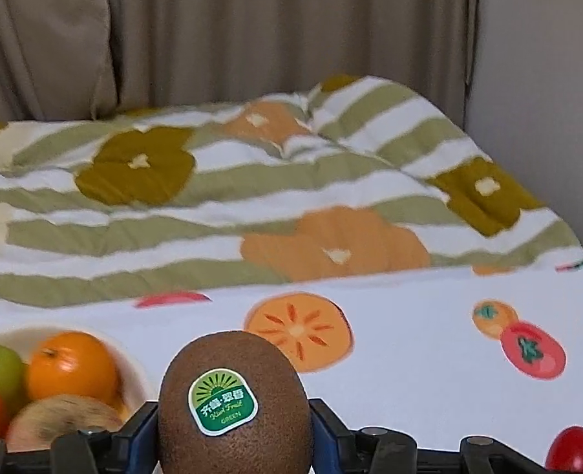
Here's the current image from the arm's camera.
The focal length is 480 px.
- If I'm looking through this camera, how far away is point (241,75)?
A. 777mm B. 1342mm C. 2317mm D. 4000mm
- B. 1342mm
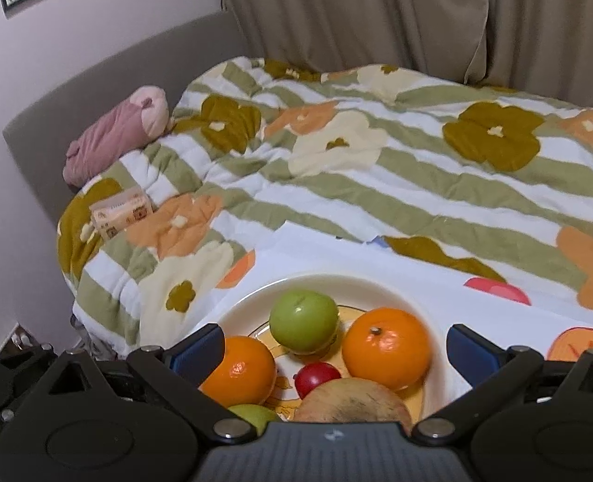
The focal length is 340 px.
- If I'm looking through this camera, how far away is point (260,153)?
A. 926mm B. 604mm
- A. 926mm
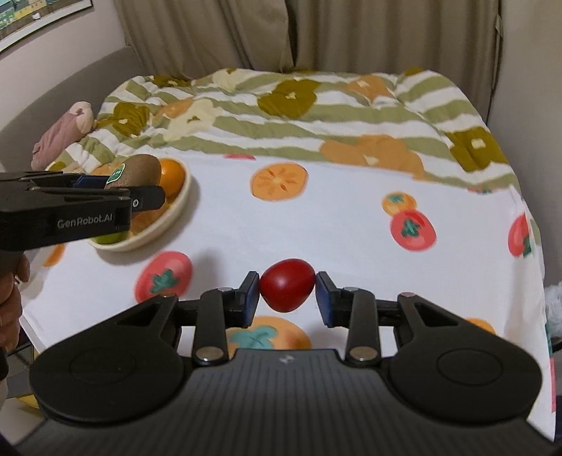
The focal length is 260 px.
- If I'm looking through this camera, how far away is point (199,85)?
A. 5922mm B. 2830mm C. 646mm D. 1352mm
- D. 1352mm
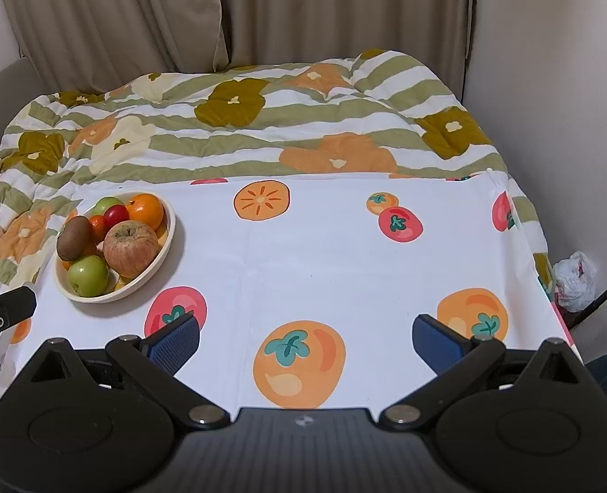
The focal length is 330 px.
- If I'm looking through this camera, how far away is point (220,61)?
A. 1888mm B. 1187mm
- B. 1187mm
